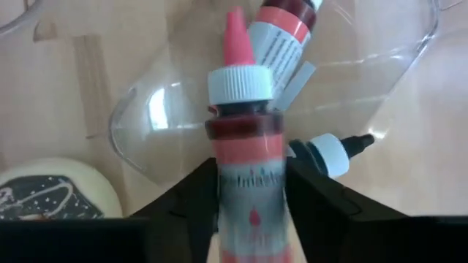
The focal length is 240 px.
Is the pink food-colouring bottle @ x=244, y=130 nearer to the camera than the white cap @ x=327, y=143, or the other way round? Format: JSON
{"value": "pink food-colouring bottle"}
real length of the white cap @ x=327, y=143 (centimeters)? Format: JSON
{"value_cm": 2.6}
